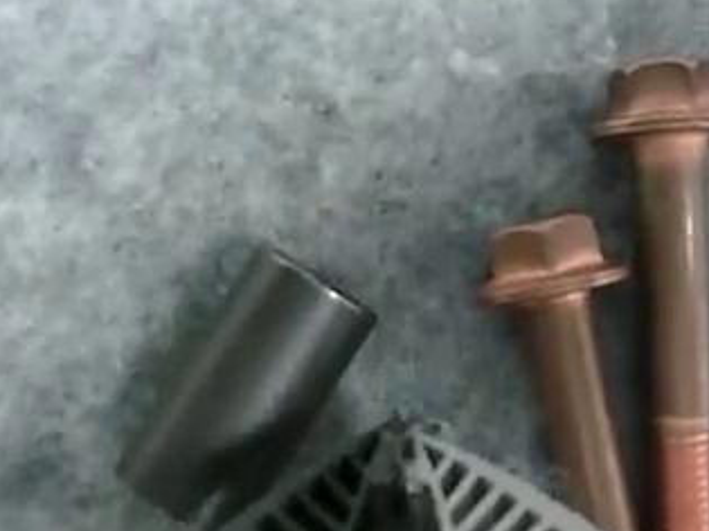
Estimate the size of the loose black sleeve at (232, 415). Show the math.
Physical size ≈ 3.3 cm
Endpoints: (170, 512), (321, 278)
Size in the image = √((321 - 170)² + (512 - 278)²) = 278 px
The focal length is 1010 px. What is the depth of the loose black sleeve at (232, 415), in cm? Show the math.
Depth = focal length · physical size / size in the image = 1010 · 3.3 / 278 = 12.0 cm
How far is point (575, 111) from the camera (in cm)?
13.7
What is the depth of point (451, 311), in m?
0.135
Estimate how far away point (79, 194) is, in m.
0.134
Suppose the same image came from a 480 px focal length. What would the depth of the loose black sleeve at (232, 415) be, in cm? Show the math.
Depth = focal length · physical size / size in the image = 480 · 3.3 / 278 = 5.7 cm
